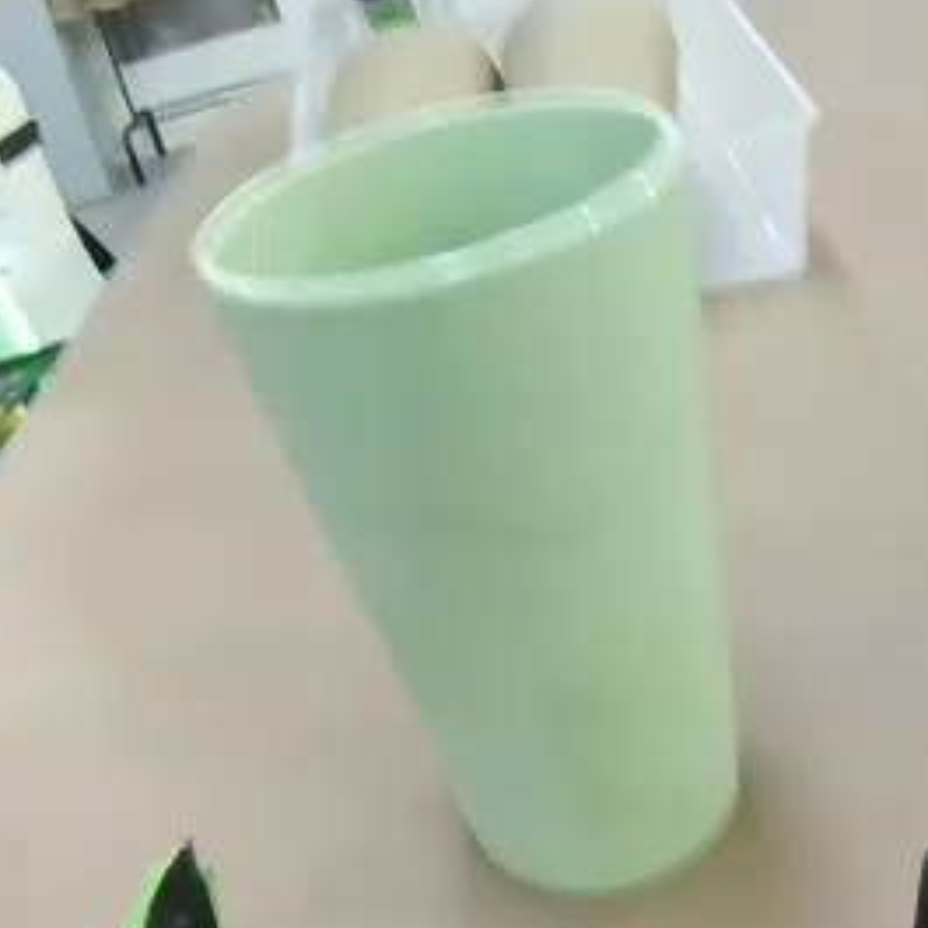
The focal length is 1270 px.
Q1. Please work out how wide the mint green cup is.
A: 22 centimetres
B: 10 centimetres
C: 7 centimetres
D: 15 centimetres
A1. C: 7 centimetres

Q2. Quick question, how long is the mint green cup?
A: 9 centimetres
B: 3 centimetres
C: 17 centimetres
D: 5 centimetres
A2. C: 17 centimetres

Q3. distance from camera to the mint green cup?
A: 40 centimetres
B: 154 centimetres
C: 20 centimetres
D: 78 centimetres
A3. C: 20 centimetres

